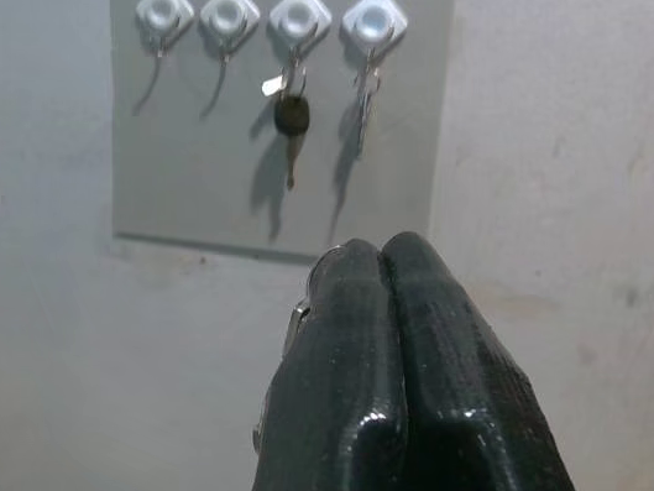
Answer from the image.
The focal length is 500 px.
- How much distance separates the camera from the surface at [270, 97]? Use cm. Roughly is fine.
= 44
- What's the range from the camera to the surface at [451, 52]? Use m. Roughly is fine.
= 0.41
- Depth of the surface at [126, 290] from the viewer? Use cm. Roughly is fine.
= 51
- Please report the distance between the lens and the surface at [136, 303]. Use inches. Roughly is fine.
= 20
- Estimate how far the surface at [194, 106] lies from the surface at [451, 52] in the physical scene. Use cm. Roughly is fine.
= 23
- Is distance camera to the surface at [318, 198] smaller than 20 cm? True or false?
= False
